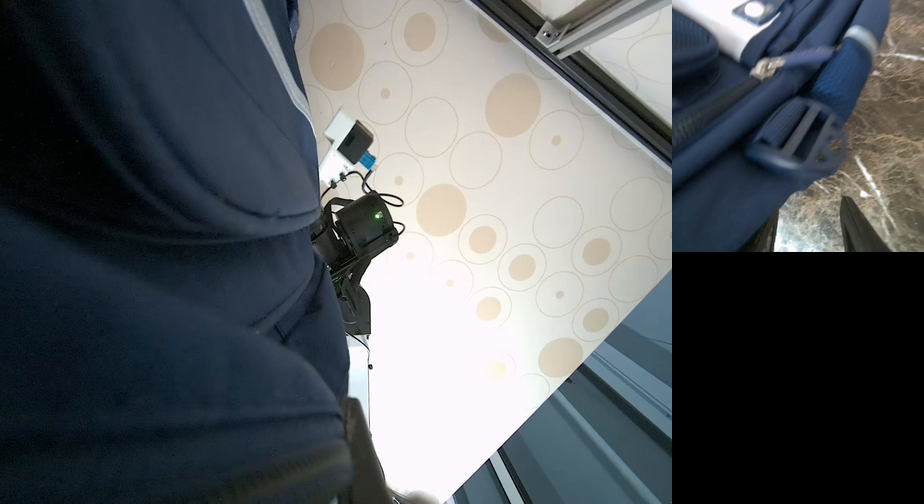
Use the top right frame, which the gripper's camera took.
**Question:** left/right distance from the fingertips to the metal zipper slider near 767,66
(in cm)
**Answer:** 2.3 cm left.

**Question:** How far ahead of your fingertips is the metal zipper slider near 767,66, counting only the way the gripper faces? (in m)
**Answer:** 0.015 m.

